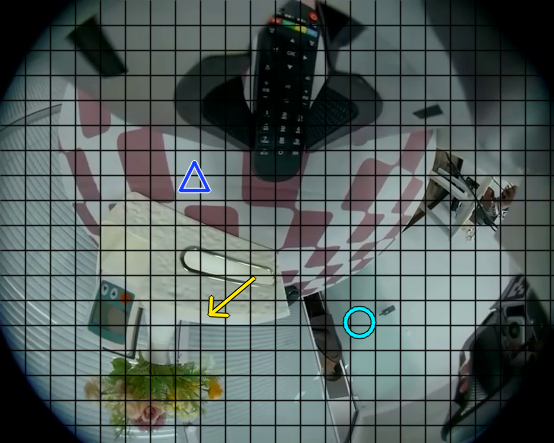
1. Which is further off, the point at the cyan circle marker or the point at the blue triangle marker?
The point at the cyan circle marker.
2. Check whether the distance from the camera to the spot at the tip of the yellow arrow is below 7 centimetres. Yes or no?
No.
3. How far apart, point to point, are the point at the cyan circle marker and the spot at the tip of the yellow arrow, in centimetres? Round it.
Around 217 centimetres.
